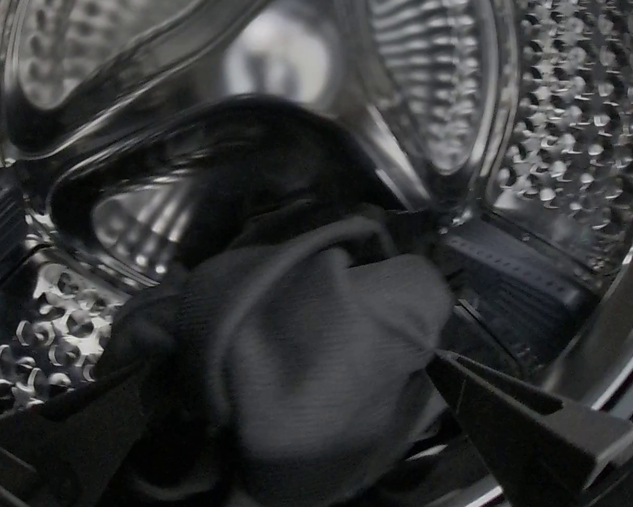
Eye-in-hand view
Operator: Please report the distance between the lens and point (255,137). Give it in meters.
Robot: 0.173 m
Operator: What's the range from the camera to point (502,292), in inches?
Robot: 7.8 in
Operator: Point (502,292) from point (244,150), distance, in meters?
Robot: 0.232 m
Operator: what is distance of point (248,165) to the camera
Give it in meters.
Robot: 0.192 m
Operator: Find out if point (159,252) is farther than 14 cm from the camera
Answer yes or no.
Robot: yes
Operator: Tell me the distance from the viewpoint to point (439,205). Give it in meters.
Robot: 0.280 m
